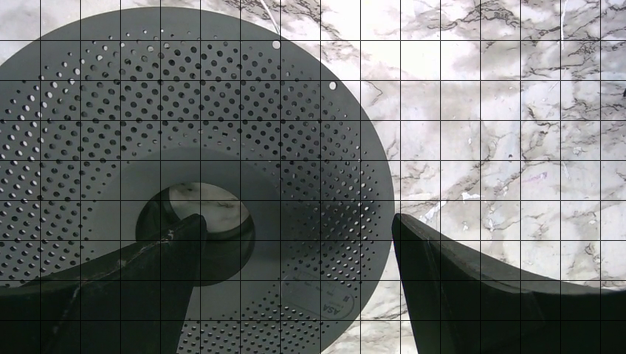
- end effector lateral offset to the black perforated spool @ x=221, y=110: left: 3.3 cm
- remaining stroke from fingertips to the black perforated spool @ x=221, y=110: 3.0 cm
